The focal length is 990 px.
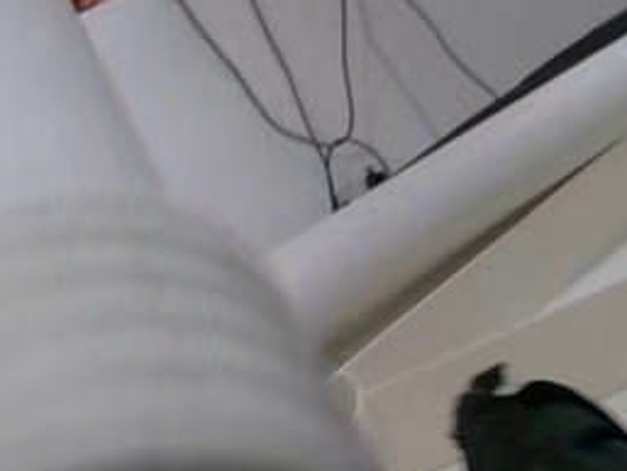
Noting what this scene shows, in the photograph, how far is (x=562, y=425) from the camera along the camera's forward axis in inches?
3.40

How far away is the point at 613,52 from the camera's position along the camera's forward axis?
411mm

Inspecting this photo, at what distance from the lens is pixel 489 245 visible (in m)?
0.35

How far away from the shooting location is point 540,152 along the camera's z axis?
0.37m

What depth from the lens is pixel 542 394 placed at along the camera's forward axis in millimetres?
93

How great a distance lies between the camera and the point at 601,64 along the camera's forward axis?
0.41 metres

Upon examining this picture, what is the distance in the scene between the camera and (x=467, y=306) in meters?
0.34

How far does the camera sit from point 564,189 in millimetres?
369
